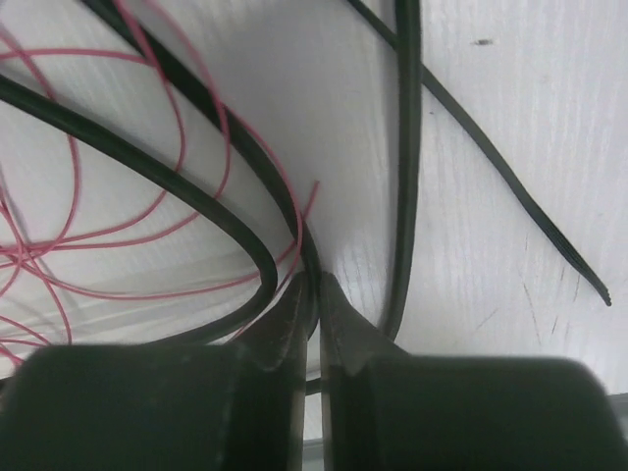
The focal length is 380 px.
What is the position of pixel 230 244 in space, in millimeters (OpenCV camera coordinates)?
(-31, 1, 138)

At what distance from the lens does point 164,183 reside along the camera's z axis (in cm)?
12.0

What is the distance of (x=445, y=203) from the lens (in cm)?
13.0

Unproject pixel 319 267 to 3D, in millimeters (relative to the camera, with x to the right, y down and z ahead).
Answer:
(2, 10, 140)

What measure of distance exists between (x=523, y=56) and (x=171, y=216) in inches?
4.68

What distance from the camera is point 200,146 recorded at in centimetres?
11.8

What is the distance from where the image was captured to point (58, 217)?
0.132m

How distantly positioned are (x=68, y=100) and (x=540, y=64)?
135 millimetres

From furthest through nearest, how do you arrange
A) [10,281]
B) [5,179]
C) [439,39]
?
1. [10,281]
2. [5,179]
3. [439,39]

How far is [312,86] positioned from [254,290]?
0.259 feet

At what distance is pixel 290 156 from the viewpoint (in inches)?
4.73

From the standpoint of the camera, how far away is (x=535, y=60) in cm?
10.6

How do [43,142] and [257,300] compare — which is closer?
[43,142]

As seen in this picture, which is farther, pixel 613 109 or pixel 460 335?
pixel 460 335

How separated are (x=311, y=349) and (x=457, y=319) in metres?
0.064

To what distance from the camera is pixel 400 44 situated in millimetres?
100

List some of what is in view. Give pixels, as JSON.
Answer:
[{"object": "black cable", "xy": [297, 234]}]

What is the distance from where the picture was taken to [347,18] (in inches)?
3.94
